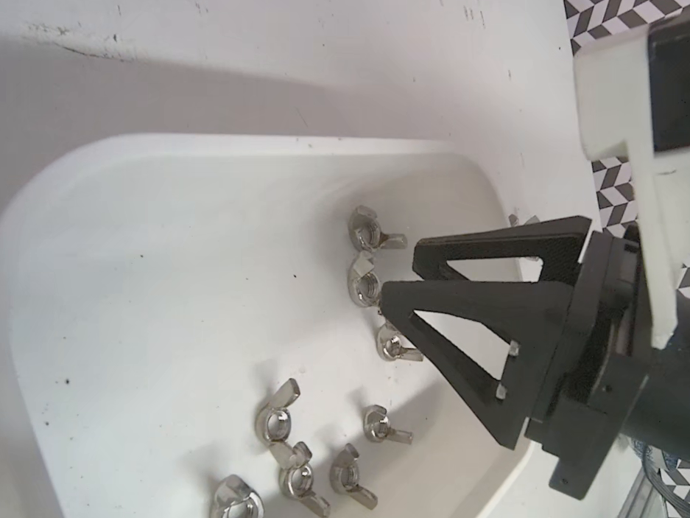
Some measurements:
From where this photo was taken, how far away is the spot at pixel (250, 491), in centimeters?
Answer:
I'd say 19.1 centimeters.
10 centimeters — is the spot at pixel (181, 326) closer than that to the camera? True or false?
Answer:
false
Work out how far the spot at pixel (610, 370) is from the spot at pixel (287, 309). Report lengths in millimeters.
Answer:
roughly 136 millimeters
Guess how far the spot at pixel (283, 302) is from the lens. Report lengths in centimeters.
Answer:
Looks like 22.8 centimeters.
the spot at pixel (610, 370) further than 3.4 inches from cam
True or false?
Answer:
true
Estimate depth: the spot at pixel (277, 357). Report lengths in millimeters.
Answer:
221 millimeters.
